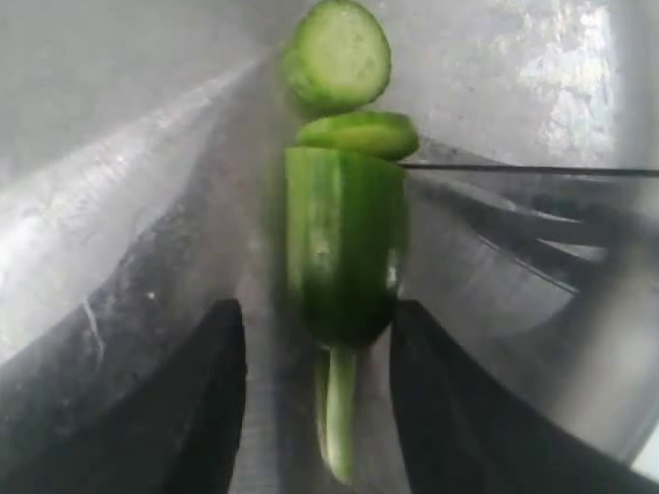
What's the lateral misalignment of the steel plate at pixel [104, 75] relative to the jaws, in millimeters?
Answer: Left 47 millimeters
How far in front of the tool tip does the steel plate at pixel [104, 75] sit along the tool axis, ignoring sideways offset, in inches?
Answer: 1.0 inches
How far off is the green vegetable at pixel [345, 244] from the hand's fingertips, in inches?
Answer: 1.0 inches
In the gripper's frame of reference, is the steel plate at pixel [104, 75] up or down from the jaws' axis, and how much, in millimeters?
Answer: Up 51 millimeters
